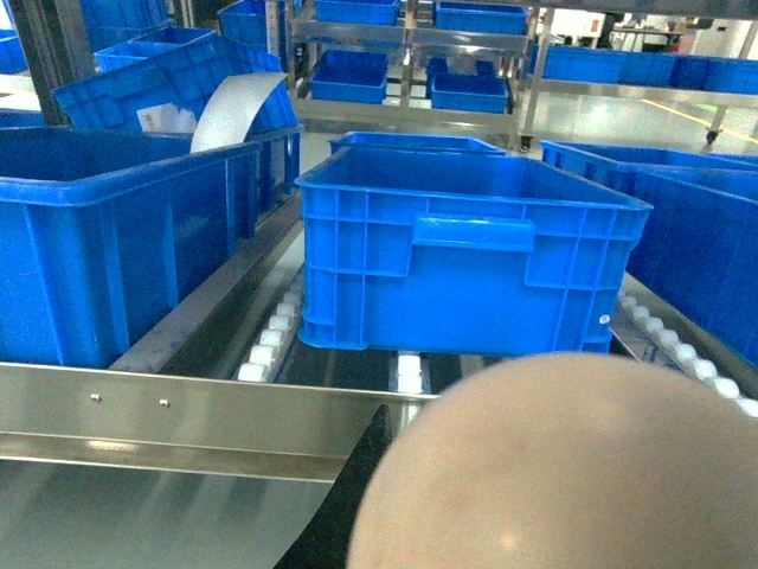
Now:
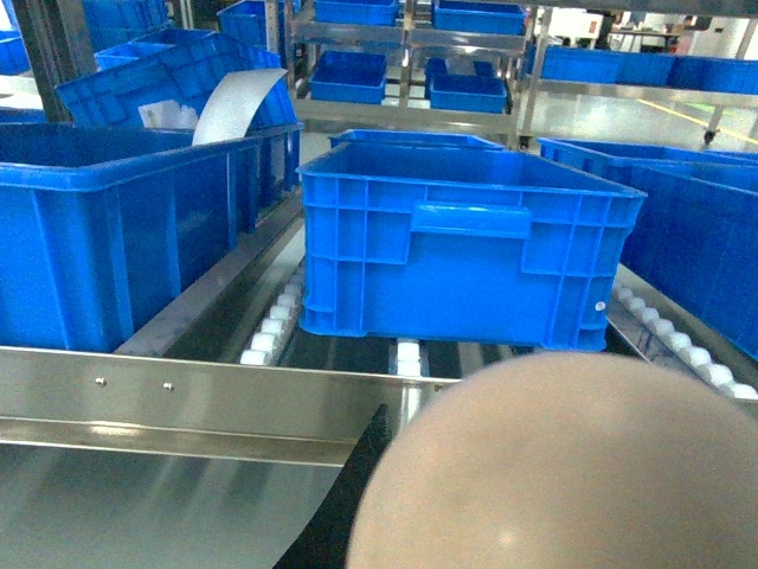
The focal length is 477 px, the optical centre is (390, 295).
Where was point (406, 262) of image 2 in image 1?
[408, 275]
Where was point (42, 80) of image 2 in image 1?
[39, 81]
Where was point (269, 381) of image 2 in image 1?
[267, 397]
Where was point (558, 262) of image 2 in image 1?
[562, 275]
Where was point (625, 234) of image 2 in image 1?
[631, 247]
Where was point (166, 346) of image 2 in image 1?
[162, 361]
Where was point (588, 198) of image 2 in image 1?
[593, 211]
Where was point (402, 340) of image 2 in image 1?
[403, 353]
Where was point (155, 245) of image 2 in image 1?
[152, 257]
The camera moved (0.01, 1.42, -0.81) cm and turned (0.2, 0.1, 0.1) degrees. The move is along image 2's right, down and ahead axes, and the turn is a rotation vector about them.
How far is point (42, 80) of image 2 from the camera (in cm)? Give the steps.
In image 1: (39, 81)
Lens distortion: small
With the camera's turn undone = (39, 81) rotated by (-0.2, -0.1, -0.1) degrees = (38, 83)
Shift in x = 38 - 42 = -4 px, too small to triangulate
Depth ≈ 97.3 cm
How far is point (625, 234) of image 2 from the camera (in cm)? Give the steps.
In image 1: (631, 247)
Lens distortion: small
With the camera's turn undone = (631, 247) rotated by (-0.2, -0.1, -0.1) degrees = (630, 248)
Shift in y = 248 - 234 = 14 px
Pixels from centre = 248 - 295 = -47 px
Depth = (focal length · move down - pixels from centre · move ahead) / shift = (477 · 1.42 - (-47) · (-0.81)) / 14 = (677.34 - 38.07) / 14 = 639.27 / 14 = 45.7 cm
